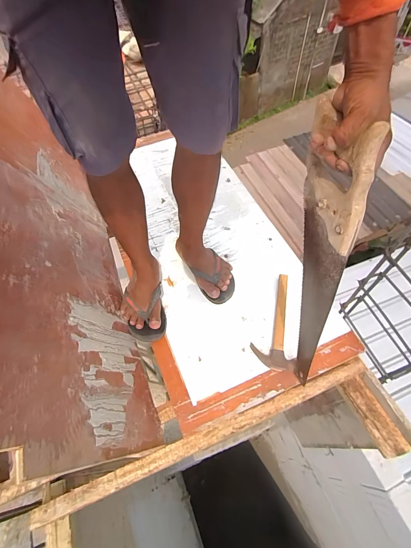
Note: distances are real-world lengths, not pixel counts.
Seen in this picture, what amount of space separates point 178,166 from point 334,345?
0.56 meters

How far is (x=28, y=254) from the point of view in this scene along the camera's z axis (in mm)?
544

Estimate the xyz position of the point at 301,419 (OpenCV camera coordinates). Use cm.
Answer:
(43.3, 65.5, 129.4)

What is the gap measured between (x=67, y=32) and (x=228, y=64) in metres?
0.22

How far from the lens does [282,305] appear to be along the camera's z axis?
2.476 feet

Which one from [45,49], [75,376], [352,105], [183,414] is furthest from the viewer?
[183,414]

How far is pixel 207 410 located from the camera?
64.6 cm

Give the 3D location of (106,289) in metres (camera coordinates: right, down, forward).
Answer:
(-0.256, 0.040, 0.739)

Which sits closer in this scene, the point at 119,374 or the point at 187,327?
the point at 119,374

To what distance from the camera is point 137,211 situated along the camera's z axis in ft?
2.03

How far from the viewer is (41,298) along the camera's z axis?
51.9cm

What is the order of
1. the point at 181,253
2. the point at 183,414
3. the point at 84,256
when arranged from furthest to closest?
the point at 181,253 → the point at 84,256 → the point at 183,414

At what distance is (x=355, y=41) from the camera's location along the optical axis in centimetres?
32.3

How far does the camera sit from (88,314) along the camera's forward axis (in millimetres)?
623

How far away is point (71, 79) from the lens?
38.9 cm

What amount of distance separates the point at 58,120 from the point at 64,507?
0.72 meters

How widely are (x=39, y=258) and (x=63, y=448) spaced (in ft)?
1.13

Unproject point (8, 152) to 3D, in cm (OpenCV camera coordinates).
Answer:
(-45.6, -28.1, 66.4)

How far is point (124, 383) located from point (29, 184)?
19.95 inches

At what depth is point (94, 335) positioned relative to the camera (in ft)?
1.97

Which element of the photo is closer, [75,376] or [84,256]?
[75,376]

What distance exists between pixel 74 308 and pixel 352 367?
0.65 metres
